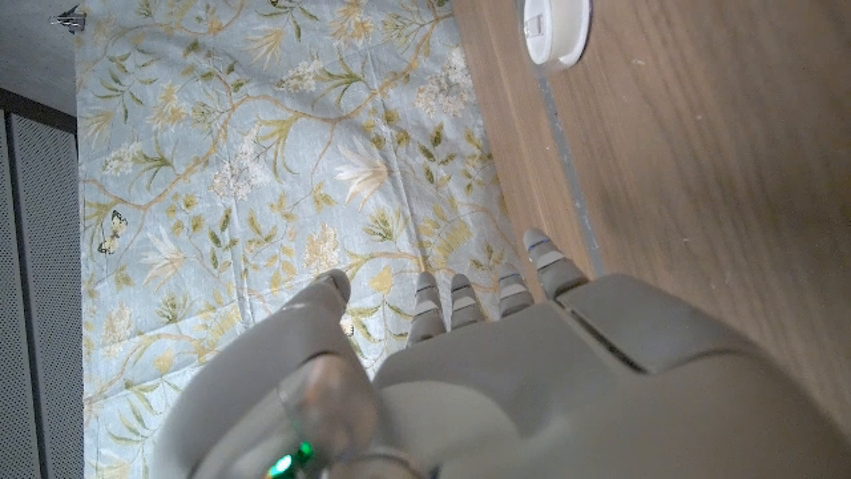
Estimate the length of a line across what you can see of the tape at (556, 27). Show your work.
True span: about 4.0 cm
Edge pixels: (524, 34), (587, 34)
Span in pixels = 587 - 524 = 63 px
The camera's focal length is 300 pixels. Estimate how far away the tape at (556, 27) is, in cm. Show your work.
Distance = focal length * true span / span in pixels = 300 * 4.0 / 63 = 19.0 cm
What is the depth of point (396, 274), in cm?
47.3
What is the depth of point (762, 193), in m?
0.106
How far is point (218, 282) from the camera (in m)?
0.547
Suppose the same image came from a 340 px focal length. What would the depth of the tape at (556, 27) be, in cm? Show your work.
Distance = focal length * true span / span in pixels = 340 * 4.0 / 63 = 21.6 cm
